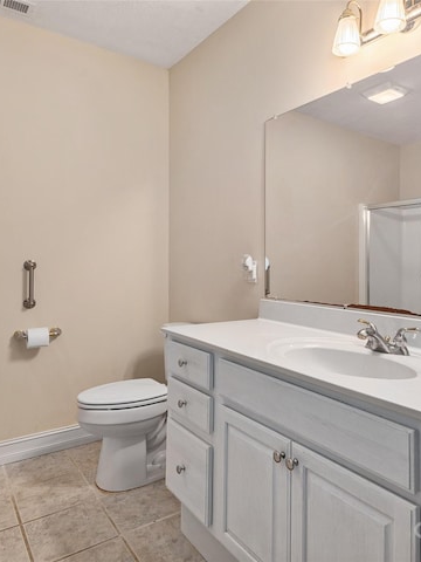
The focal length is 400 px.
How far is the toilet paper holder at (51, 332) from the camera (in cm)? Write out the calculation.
Edges: (13, 336), (61, 333)
Actual span ≈ 27.3 cm
Apparent span = √((61 − 13)² + (336 − 333)²) = 48 px
Distance from the camera = focal length × actual span ÷ apparent span = 400 × 27.3 ÷ 48 = 227.5 cm
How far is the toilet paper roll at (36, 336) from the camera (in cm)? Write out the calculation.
Edges: (26, 338), (49, 338)
Actual span ≈ 13.2 cm
Apparent span = 49 − 26 = 23 px
Distance from the camera = focal length × actual span ÷ apparent span = 400 × 13.2 ÷ 23 = 229.6 cm
